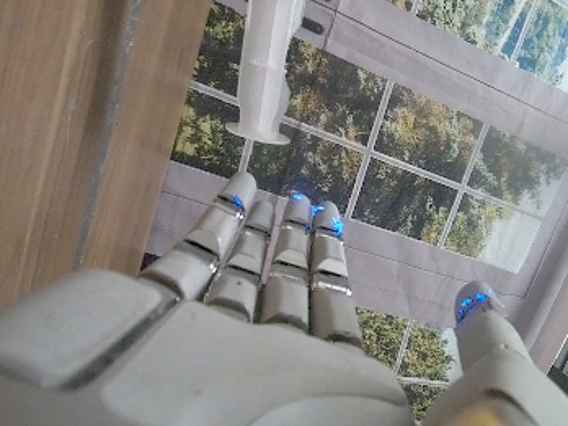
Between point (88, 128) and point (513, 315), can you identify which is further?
point (513, 315)

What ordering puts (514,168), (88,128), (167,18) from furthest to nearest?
(514,168)
(167,18)
(88,128)

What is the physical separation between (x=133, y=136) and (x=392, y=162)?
1.342 ft

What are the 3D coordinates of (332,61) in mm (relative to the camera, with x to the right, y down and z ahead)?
(83, -225, 603)

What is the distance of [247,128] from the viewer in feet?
1.011

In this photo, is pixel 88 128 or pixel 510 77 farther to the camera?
pixel 510 77

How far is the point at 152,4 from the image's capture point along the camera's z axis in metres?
0.375

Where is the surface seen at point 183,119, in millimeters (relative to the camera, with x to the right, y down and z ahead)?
(-149, -132, 617)

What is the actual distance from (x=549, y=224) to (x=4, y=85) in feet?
2.685

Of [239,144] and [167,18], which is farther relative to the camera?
[239,144]

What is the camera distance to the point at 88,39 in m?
0.287

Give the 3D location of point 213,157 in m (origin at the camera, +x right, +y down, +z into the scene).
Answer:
(-0.108, -0.081, 0.629)

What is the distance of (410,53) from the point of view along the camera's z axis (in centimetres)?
60.2

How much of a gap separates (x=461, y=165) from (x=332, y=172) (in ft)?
0.800

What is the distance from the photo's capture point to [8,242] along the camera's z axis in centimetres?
26.7

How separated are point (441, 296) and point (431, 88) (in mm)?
371

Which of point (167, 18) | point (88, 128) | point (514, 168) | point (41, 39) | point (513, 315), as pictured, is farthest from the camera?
point (513, 315)

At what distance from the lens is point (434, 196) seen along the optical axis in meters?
0.652

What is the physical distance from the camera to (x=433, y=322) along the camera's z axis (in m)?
0.705

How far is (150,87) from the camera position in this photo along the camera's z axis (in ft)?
1.440

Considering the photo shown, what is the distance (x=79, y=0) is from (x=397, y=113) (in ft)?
1.589

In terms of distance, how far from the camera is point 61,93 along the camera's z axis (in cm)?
27.5

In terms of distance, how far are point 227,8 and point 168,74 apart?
16.8cm
